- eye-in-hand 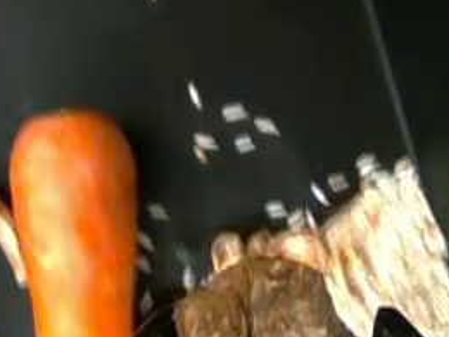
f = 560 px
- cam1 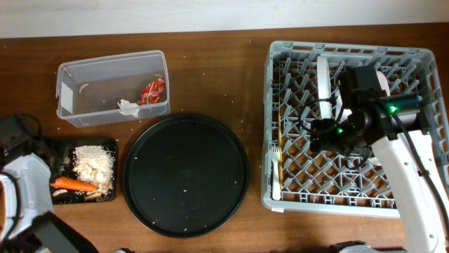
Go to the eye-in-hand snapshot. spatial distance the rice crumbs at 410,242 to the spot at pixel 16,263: 5 in
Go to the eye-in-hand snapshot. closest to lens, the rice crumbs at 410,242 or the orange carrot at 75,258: The orange carrot
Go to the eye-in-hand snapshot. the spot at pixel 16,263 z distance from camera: 7 in
